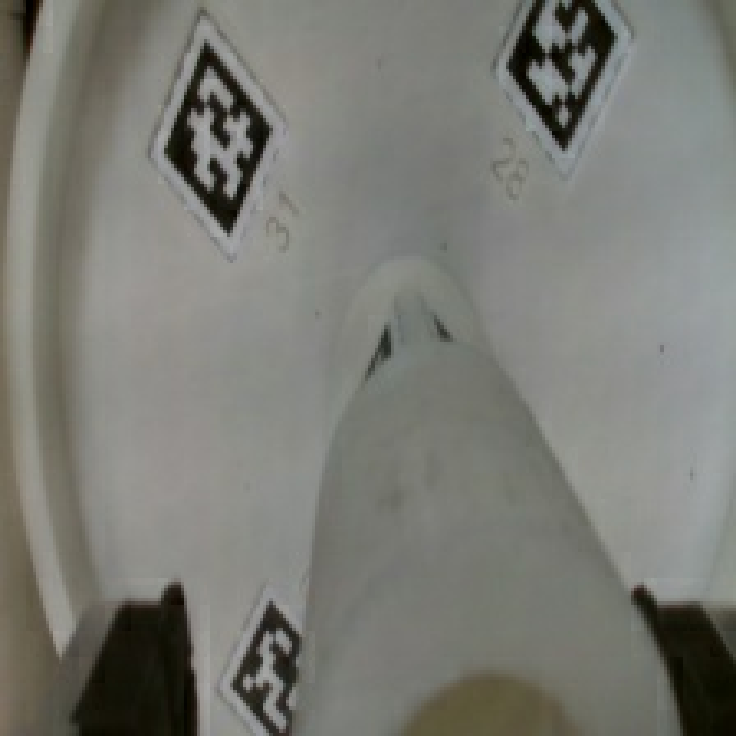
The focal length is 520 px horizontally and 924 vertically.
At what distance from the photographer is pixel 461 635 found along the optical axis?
48 mm

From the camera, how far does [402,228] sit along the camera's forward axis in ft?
0.450

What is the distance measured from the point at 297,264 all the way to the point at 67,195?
59 millimetres

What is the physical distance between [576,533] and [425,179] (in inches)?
3.65

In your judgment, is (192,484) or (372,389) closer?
(372,389)

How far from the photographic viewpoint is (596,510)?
0.489 ft

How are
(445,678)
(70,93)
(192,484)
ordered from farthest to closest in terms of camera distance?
(192,484)
(70,93)
(445,678)

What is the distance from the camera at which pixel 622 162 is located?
0.444 feet

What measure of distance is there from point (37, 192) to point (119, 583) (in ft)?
0.211

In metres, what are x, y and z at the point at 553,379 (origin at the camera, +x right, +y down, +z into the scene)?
(0.050, 0.003, 0.143)

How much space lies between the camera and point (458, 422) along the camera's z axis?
0.064 m

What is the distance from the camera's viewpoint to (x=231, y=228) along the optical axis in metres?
0.136

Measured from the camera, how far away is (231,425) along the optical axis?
0.473 ft

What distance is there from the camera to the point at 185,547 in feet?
0.488

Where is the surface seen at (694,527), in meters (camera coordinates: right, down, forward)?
(0.092, 0.027, 0.149)

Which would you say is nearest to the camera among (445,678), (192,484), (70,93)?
(445,678)

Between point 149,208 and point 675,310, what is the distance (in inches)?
5.54

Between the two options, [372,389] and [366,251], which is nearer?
[372,389]

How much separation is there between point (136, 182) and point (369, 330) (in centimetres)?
6.4

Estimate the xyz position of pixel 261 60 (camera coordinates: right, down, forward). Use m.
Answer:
(-0.028, -0.043, 0.131)

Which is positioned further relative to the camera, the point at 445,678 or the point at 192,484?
the point at 192,484

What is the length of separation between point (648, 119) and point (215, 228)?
0.113 meters

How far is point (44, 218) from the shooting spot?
127 millimetres
